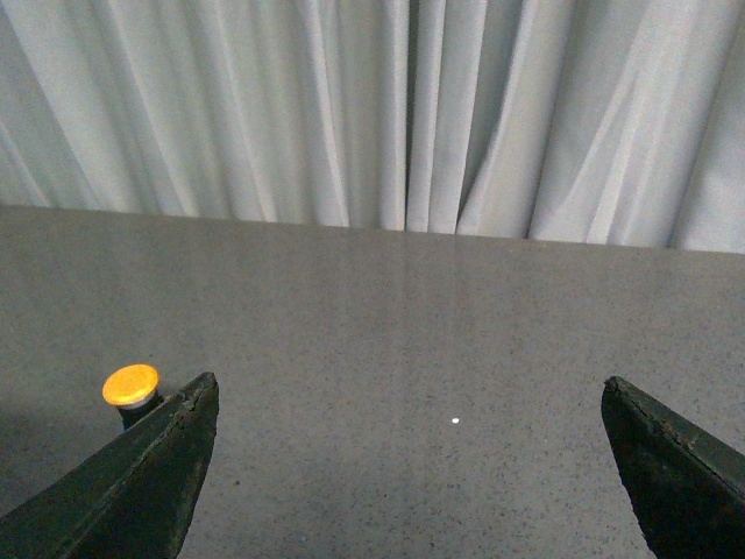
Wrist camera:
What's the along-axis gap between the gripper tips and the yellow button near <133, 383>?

6.7 in or so.

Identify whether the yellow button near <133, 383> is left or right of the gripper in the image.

It's left for the yellow button near <133, 383>.

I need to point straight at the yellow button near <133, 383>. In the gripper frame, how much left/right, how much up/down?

Go 7.0 in to the left and 6.1 in down.

